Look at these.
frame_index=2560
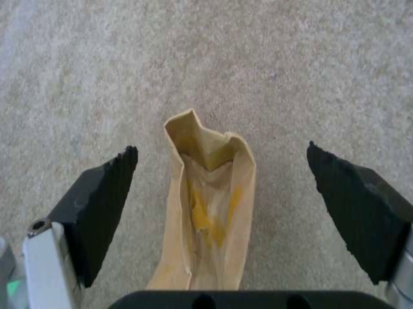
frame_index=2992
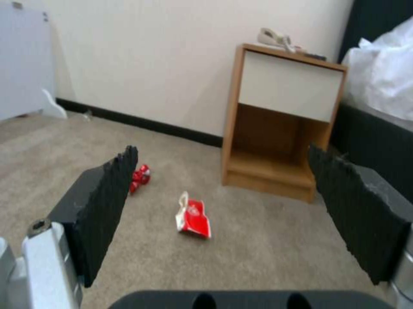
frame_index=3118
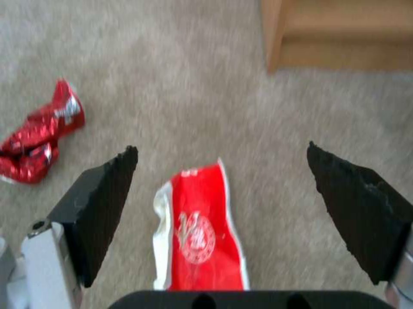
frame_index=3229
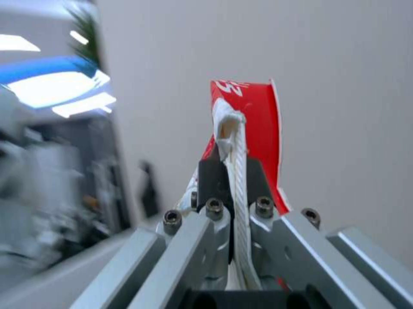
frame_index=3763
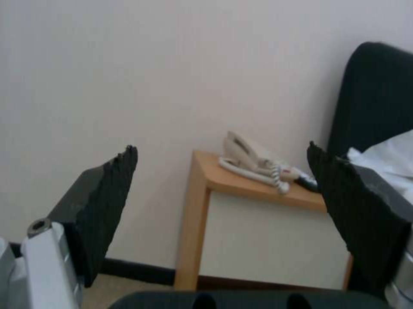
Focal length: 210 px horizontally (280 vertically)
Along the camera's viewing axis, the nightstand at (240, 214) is 43 cm out.
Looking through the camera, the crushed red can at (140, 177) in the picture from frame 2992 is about 77 cm away.
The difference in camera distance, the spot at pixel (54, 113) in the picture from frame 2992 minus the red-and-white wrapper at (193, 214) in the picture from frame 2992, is 51 cm.
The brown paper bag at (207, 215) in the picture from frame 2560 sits 21 cm from the camera.
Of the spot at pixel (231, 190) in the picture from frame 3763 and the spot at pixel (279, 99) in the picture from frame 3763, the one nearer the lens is the spot at pixel (231, 190) in the picture from frame 3763.
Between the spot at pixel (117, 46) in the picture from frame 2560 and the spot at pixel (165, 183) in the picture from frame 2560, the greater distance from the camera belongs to the spot at pixel (117, 46) in the picture from frame 2560.
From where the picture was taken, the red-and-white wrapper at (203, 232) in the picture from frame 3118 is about 23 cm away.
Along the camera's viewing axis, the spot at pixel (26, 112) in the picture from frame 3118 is 35 cm out.
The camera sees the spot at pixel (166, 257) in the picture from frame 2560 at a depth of 22 cm.
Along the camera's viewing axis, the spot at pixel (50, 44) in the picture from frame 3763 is 67 cm out.
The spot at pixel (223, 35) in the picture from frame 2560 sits 28 cm from the camera.
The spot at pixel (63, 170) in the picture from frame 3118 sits 30 cm from the camera.
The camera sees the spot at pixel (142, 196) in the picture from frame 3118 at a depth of 28 cm.
